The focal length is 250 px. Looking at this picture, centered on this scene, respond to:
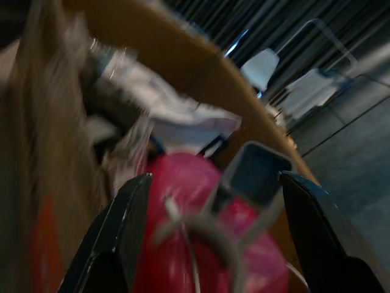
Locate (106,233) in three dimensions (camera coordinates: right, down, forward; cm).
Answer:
(-2.5, 2.5, 6.9)

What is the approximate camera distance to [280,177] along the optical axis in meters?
0.106

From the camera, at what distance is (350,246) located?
6.6 cm

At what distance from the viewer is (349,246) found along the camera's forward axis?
6.6 cm

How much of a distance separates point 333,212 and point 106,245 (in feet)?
0.220

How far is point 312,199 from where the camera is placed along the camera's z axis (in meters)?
0.080

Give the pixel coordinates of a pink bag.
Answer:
[201, 245]

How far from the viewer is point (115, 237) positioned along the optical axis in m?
0.067

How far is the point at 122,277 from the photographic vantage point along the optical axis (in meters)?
0.069

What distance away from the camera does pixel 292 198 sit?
9.2cm

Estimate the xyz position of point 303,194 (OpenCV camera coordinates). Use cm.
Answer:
(3.7, 1.7, 8.4)

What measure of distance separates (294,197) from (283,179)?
1.3cm

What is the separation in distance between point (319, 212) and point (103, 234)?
64mm

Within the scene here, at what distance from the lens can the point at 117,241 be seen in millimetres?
67
